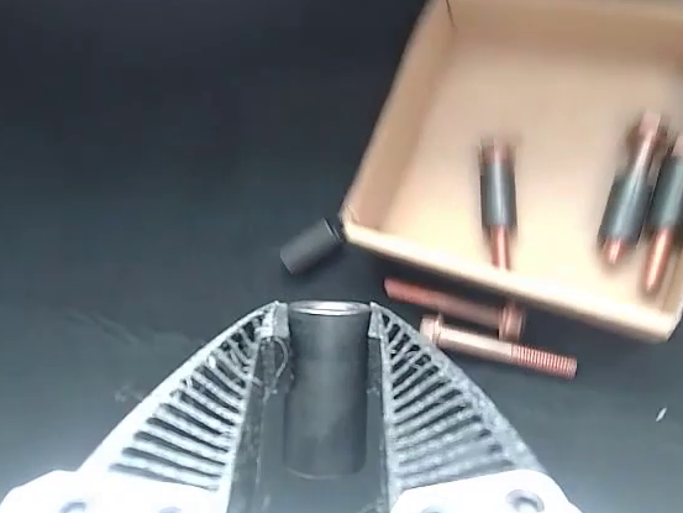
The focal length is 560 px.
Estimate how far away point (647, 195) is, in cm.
26.8
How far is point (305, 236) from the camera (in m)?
0.333
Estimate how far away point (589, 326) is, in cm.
27.7
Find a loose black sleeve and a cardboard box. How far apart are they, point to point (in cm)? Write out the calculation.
Loose black sleeve: pixel (311, 246), depth ≈ 33.1 cm
Cardboard box: pixel (429, 158), depth ≈ 31.9 cm
Offset across the image ≈ 8.4 cm
Depth offset = 33.1 − 31.9 = 1.2 cm
Distance = √(offset across the image² + depth offset²) = √(8.4² + 1.2²) = 8.5 cm
